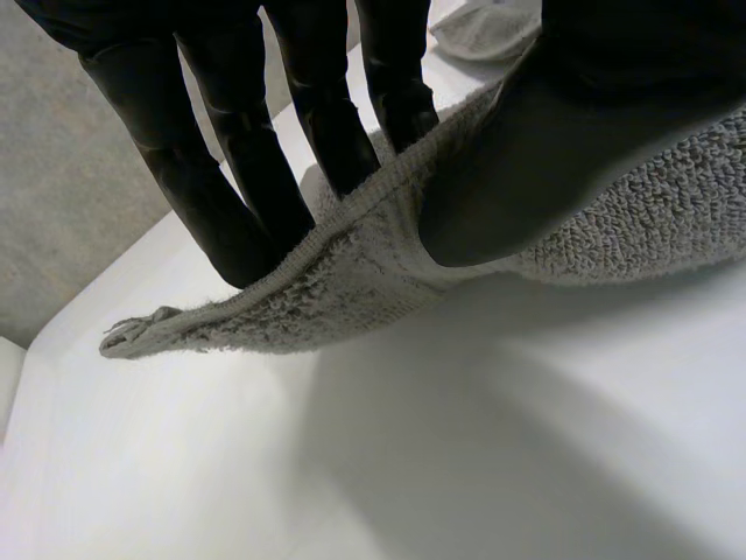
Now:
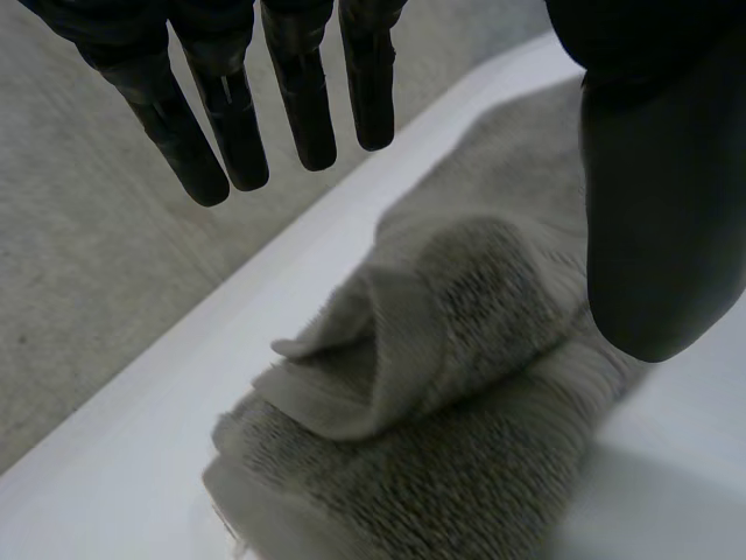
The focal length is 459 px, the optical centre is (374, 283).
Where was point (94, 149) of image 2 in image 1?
out of view
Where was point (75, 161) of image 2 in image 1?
out of view
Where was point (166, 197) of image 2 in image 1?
out of view
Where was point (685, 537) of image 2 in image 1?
out of view
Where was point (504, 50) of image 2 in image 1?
out of view
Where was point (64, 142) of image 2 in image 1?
out of view
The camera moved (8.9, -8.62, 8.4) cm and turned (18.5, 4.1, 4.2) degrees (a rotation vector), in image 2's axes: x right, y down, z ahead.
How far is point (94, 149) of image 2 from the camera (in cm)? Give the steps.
In image 1: out of view, so can't triangulate
Depth by eye ≈ 54.1 cm
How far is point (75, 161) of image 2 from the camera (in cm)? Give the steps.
In image 1: out of view, so can't triangulate
Depth by eye ≈ 53.0 cm
